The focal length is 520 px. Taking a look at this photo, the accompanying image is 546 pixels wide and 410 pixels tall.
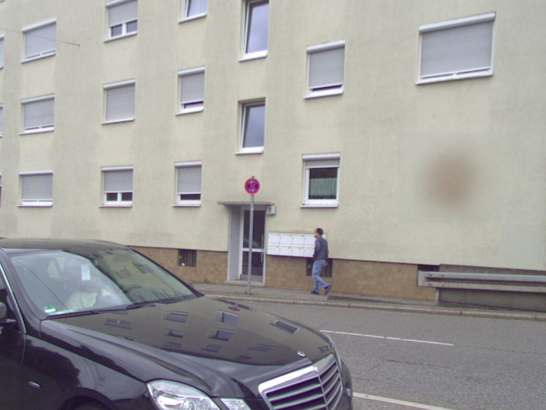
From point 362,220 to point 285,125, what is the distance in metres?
3.42

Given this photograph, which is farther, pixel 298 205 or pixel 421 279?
pixel 298 205

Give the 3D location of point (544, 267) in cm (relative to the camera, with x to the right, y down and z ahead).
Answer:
(571, 131, 1177)

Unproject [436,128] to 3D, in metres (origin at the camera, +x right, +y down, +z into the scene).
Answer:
(3.80, -1.73, 12.97)

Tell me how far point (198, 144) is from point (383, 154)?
227 inches

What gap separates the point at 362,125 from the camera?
1382cm

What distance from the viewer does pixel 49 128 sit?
2010 cm

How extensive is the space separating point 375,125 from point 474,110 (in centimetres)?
226

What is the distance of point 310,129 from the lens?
14.5m

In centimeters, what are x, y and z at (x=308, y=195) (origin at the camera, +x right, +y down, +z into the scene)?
(93, -24, 1462)

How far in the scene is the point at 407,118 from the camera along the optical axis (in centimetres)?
1331

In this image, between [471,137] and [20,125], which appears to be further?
[20,125]

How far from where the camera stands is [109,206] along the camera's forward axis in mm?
18045

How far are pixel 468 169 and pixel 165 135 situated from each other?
916 cm

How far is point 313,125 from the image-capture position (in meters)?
14.4

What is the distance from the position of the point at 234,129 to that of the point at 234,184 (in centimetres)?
161

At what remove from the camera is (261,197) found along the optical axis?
594 inches

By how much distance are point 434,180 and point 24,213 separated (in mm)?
15850

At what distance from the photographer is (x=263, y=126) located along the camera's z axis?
1508 centimetres

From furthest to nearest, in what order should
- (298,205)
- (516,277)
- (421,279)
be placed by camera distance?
(298,205), (421,279), (516,277)

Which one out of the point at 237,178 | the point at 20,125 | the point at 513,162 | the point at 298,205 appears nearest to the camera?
the point at 513,162

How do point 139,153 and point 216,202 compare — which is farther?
point 139,153

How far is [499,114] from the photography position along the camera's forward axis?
12.4 m
